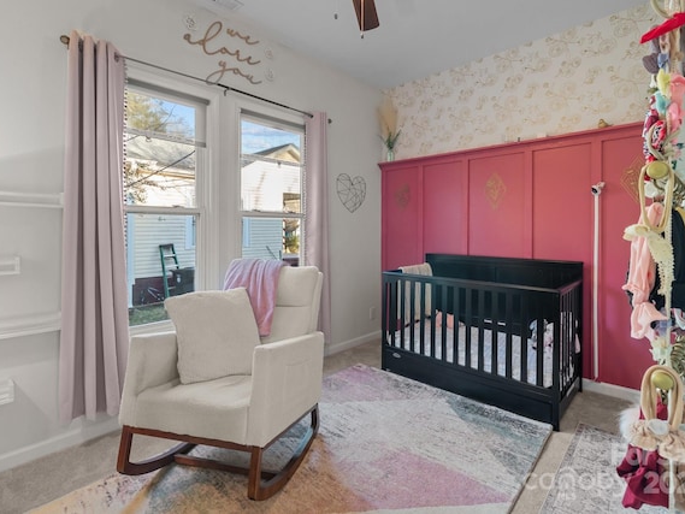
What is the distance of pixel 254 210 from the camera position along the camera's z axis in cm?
305

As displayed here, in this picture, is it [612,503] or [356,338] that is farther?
[356,338]

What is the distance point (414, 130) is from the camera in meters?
3.77

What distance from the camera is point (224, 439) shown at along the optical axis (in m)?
1.56

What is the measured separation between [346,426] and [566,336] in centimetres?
151

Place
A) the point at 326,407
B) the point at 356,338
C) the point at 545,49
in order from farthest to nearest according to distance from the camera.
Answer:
1. the point at 356,338
2. the point at 545,49
3. the point at 326,407

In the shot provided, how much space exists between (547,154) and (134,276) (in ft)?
10.4

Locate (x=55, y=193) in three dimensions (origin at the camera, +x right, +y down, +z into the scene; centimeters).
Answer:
(-155, -35, 201)

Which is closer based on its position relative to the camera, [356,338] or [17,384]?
[17,384]

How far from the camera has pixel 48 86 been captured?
1975 millimetres

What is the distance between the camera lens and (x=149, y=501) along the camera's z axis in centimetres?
158

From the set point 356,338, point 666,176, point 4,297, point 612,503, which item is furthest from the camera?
point 356,338

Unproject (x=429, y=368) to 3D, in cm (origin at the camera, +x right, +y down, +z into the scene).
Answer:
(65, 83, 270)

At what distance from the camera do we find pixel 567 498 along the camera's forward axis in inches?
60.9

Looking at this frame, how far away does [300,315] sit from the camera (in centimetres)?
215

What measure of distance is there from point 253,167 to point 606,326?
9.73 ft

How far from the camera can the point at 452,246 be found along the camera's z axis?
3.45 meters

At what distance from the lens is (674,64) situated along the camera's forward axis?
2.10 feet

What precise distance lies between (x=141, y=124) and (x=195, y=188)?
52cm

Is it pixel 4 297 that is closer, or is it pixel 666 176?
pixel 666 176

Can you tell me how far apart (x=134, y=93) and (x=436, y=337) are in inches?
108

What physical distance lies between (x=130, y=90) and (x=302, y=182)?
1.46m

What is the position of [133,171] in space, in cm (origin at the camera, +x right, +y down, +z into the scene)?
(-136, -56, 241)
